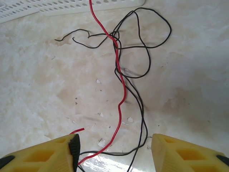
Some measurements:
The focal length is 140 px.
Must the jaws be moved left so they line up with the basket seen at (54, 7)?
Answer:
yes
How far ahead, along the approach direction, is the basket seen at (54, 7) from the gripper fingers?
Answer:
9.8 in
